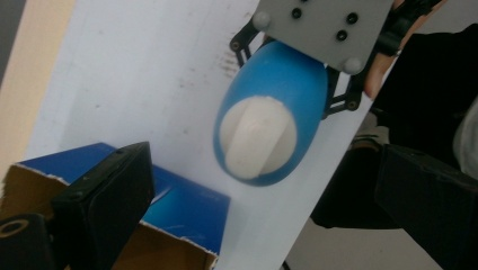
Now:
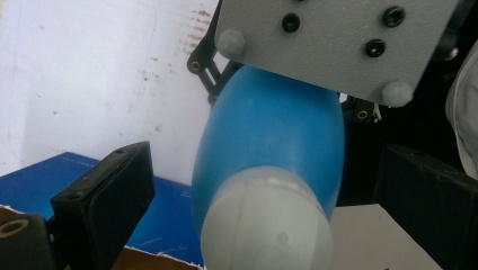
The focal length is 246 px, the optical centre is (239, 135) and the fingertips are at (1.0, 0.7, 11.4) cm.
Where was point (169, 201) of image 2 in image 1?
[190, 198]
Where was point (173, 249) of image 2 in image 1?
[193, 236]
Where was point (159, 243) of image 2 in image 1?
[182, 229]
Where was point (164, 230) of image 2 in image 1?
[185, 219]
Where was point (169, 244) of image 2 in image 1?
[191, 232]
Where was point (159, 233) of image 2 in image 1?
[182, 221]
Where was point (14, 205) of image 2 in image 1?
[63, 177]
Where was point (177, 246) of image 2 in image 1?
[197, 234]
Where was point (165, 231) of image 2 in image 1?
[186, 220]
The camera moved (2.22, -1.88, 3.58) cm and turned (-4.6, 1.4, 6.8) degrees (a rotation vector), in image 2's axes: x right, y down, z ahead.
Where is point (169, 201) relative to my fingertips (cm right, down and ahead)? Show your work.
Match in image 1: (190, 198)
Lens distortion: small
With the camera's turn undone = (190, 198) rotated by (4.6, -1.4, -6.8) degrees = (191, 183)
Disparity in x = 191 − 169 = 22 px
Pixels from centre = 191 − 239 = -48 px
Depth = (focal length × move right − pixels from centre × move ahead) ÷ disparity = (246 × 2.22 − (-48) × 3.58) ÷ 22 = (546.12 − (-171.84)) ÷ 22 = 717.96 ÷ 22 = 32.6 cm
Right of the camera ≈ -9.3 cm
Down from the camera ≈ 8.9 cm
From the fingertips = (right, down, depth) − fingertips = (-9.3, 8.9, 32.6) − (1.0, 0.7, 11.4) = (-10.3, 8.2, 21.2) cm
Between the fingers? no
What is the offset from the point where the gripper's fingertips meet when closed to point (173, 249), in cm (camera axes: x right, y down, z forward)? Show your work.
Match in image 1: (193, 236)
Lens distortion: small
With the camera's turn undone = (193, 236) rotated by (4.6, -1.4, -6.8) degrees = (199, 219)
Disparity in y = 219 − 249 = -30 px
Pixels from centre = 219 − 135 = 84 px
Depth = (focal length × move down − pixels from centre × move ahead) ÷ disparity = (246 × (-1.88) − 84 × 3.58) ÷ (-30) = (-462.48 − 300.72) ÷ (-30) = -763.2 ÷ (-30) = 25.4 cm
Right of the camera ≈ -6.9 cm
Down from the camera ≈ 11.9 cm
From the fingertips = (right, down, depth) − fingertips = (-6.9, 11.9, 25.4) − (1.0, 0.7, 11.4) = (-7.9, 11.2, 14.0) cm
Between the fingers? no
